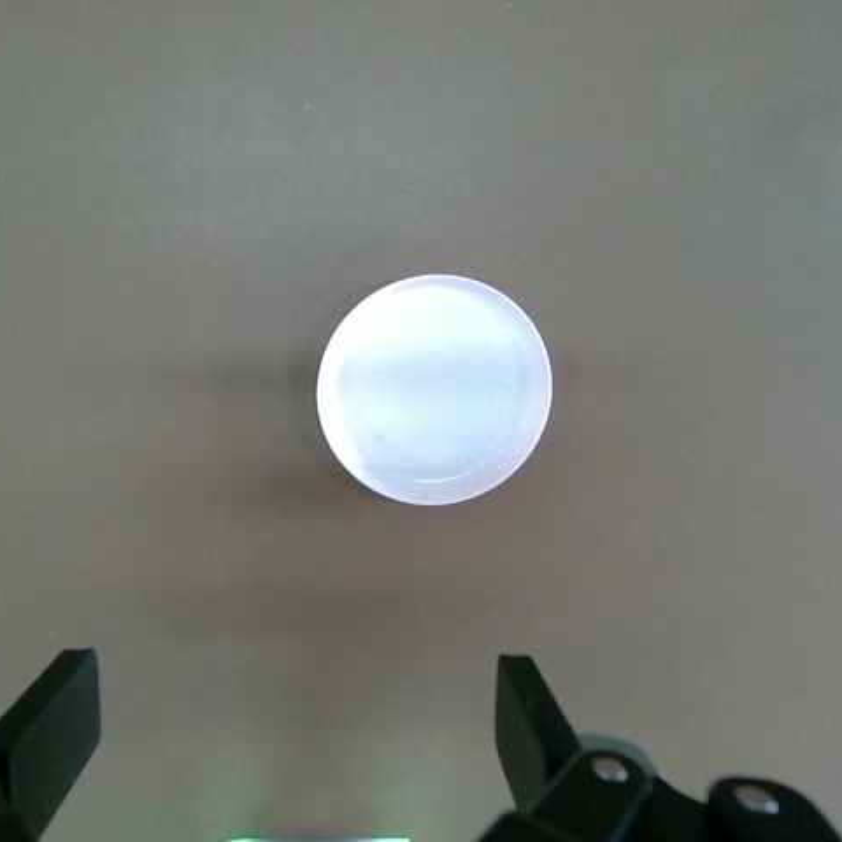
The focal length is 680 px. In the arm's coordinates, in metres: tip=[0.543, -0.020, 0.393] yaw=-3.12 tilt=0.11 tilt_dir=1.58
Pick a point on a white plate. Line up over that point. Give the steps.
White plate: pixel (435, 369)
Going straight down, the gripper lands at: (329, 391)
Offset right in the image: about 0.085 m
Offset up in the image: about 0.015 m
Image right, in the arm's axes = (cos(yaw), sin(yaw)) = (cos(-3.12), sin(-3.12)) = (-1.000, -0.022)
Image up, in the arm's axes = (-sin(yaw), cos(yaw)) = (0.022, -1.000)
Move = offset right * image right + offset up * image up = 0.085 * (-1.000, -0.022) + 0.015 * (0.022, -1.000) = (-0.085, -0.017) m
Goal = tip + move = (0.543, -0.020) + (-0.085, -0.017) = (0.458, -0.037) m
Length of the move = sqrt((-0.085)^2 + (-0.017)^2) = 0.087 m
Lined up to begin with (within 0.02 m)? 0.087 >= 0.02, so no
